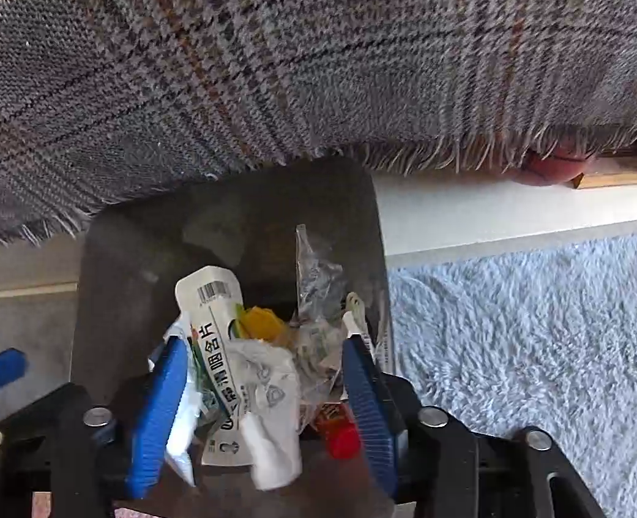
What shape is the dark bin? Rectangular with rounded corners
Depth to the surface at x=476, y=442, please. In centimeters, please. About 6.8 cm.
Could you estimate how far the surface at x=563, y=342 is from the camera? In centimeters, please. About 33.9 cm.
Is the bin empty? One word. No
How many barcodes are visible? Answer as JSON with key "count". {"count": 1}
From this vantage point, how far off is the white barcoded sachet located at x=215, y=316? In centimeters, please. About 28.5 cm.
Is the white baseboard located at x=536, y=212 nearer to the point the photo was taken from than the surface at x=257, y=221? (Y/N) N.
